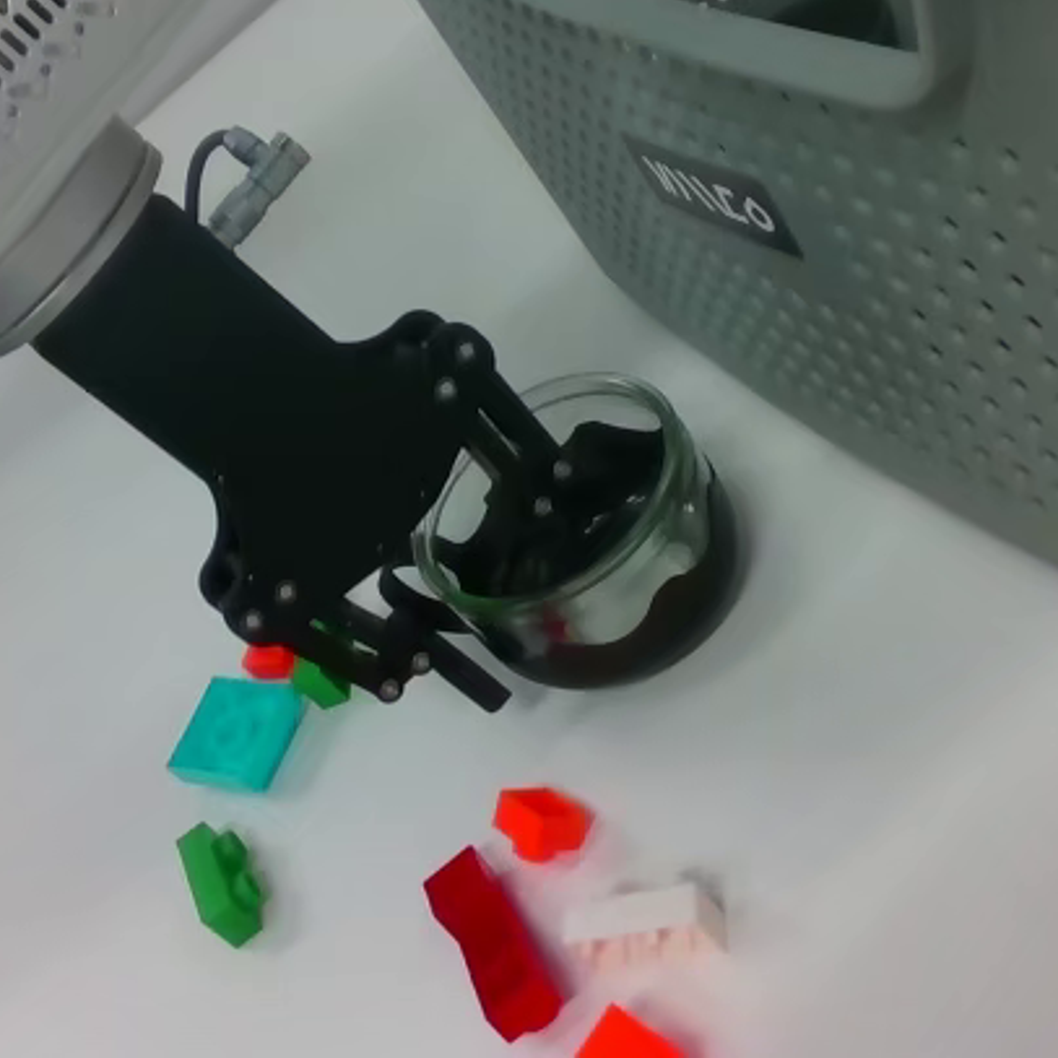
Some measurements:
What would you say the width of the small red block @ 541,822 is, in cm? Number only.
2.3
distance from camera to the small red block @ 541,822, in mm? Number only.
362
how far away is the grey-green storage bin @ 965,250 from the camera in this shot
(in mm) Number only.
261
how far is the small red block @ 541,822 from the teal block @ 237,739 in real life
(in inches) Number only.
4.5
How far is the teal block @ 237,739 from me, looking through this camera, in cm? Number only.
44.3
